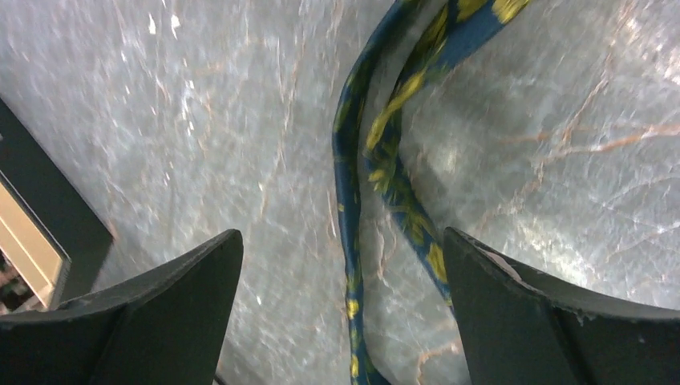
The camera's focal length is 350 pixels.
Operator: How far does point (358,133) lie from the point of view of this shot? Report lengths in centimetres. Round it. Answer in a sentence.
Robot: The distance between the lens and point (358,133) is 20 centimetres.
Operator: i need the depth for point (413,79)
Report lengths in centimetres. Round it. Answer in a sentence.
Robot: Point (413,79) has a depth from the camera of 17 centimetres.
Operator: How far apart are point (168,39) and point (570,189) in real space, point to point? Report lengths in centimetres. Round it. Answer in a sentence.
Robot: Taking depth into account, point (168,39) and point (570,189) are 27 centimetres apart.
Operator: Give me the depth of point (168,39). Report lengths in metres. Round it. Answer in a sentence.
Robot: The depth of point (168,39) is 0.25 metres.
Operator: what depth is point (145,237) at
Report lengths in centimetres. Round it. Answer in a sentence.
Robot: The camera sees point (145,237) at a depth of 34 centimetres.
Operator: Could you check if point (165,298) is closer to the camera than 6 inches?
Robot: yes
